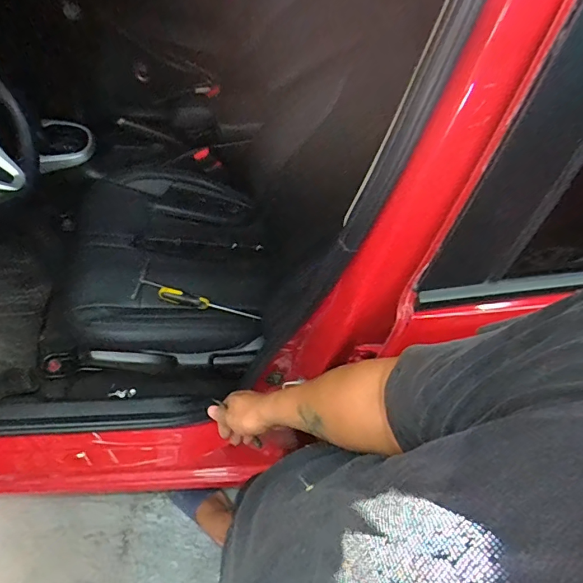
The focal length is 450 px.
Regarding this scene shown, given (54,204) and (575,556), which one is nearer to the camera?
(575,556)

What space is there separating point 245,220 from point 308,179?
0.657 feet

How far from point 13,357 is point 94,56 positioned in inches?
44.13

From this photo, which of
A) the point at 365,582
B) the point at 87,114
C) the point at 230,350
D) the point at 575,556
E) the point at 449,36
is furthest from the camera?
the point at 87,114

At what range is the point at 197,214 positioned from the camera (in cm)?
116.2

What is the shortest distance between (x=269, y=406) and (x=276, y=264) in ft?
2.003

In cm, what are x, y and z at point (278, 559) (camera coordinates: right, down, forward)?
(-1.1, 21.9, 36.5)

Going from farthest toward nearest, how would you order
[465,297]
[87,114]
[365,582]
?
[87,114], [465,297], [365,582]

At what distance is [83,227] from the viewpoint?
1.275m

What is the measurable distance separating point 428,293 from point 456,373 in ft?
0.713

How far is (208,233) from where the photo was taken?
1.169m

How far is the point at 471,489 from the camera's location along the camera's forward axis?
0.728 ft

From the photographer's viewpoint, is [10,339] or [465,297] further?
[10,339]

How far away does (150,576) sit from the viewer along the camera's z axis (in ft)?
3.927

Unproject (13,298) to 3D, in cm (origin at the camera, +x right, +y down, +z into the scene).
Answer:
(-82.3, 2.2, 127.2)

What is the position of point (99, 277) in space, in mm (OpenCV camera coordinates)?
(-449, -33, 1019)

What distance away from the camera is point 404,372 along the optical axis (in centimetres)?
39.7

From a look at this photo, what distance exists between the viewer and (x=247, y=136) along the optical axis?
1233mm

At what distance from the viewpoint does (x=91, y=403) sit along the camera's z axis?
1104 millimetres

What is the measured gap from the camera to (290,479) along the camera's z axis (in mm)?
571

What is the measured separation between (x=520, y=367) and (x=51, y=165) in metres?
1.276

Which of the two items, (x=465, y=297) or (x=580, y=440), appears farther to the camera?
(x=465, y=297)

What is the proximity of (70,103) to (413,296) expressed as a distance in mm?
1646
